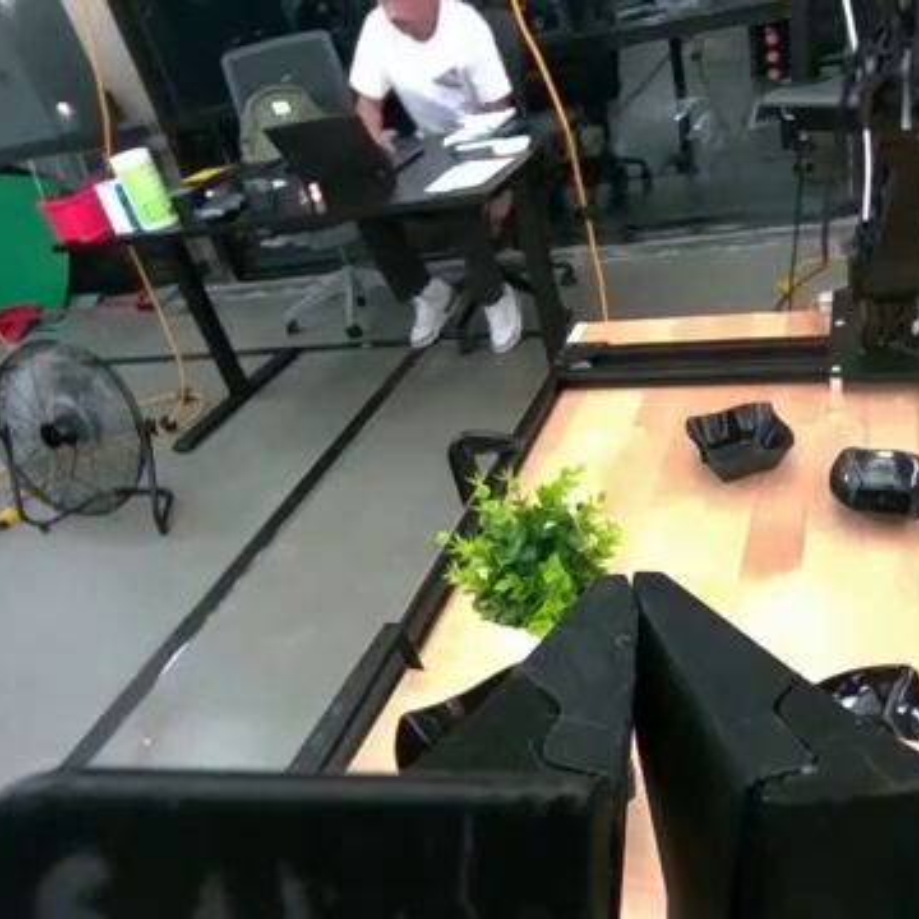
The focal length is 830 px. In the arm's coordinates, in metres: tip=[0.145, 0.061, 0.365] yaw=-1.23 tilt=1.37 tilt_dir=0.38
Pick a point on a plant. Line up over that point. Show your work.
Plant: pixel (537, 550)
Going straight down, the gripper lands: below the picture
Gap right in the picture ≈ -0.069 m
Gap up in the picture ≈ 0.356 m
Picture right, in the arm's axes = (cos(yaw), sin(yaw)) = (cos(-1.23), sin(-1.23)) = (0.334, -0.942)
Picture up, in the arm's axes = (-sin(yaw), cos(yaw)) = (0.942, 0.334)
Move = gap right × picture right + gap up × picture up = -0.069 × (0.334, -0.942) + 0.356 × (0.942, 0.334) = (0.312, 0.184) m
Target = tip + move = (0.145, 0.061) + (0.312, 0.184) = (0.457, 0.245) m
Length of the move = √(0.312² + 0.184²) = 0.362 m
Lined up before moving (within 0.02 m)? 0.362 ≥ 0.02, so no
